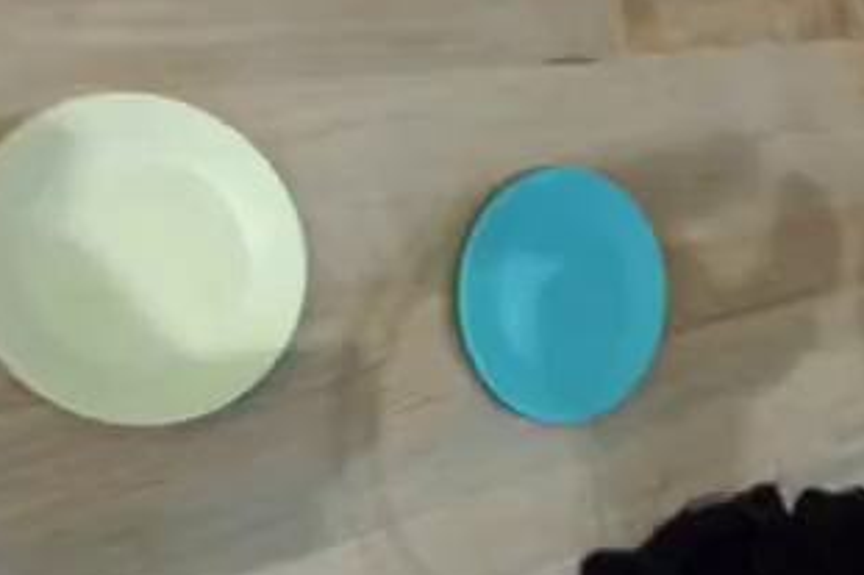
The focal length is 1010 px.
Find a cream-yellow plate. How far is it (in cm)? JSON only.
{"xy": [129, 215], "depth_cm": 35.6}
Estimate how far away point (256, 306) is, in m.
0.381
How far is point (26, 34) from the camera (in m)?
0.336
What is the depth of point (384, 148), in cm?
41.2
